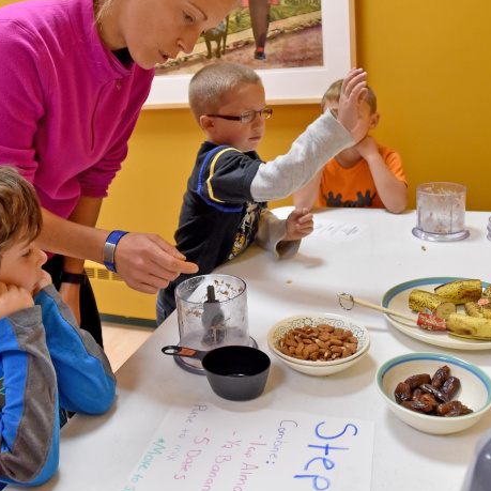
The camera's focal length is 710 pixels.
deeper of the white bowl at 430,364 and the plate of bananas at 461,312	plate of bananas
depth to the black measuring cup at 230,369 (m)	1.01
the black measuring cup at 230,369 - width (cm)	8
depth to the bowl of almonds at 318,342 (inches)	41
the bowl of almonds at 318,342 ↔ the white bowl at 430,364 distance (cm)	16
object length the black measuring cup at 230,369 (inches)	6
